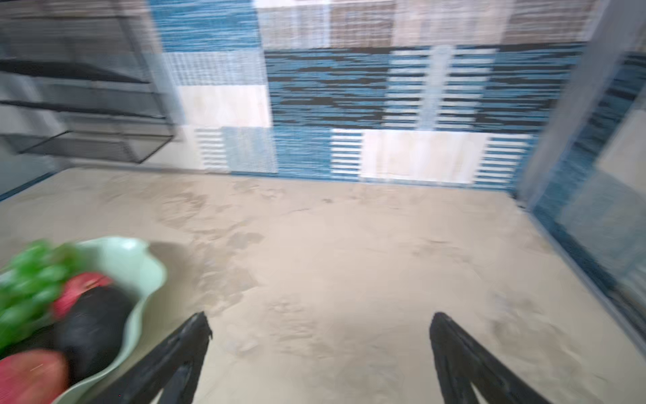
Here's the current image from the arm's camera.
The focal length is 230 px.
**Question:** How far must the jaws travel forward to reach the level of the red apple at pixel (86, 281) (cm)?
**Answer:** Something like 14.9 cm.

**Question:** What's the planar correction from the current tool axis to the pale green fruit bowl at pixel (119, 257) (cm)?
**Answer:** Shift 27.1 cm to the left and 12.0 cm down.

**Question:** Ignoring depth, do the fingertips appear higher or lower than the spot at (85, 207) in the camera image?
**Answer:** In the camera image, the fingertips appear lower than the spot at (85, 207).

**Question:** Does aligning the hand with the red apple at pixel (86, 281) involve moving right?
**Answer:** no

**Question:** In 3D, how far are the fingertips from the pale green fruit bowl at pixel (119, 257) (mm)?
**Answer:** approx 350 mm

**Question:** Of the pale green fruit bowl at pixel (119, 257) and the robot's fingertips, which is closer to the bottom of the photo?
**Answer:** The robot's fingertips are nearer the bottom of the photo than the pale green fruit bowl at pixel (119, 257).

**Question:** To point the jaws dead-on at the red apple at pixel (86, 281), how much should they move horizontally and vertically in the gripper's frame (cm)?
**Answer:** To center the red apple at pixel (86, 281) on the tool axis, the gripper moves 28.6 cm to the left and 12.4 cm down.

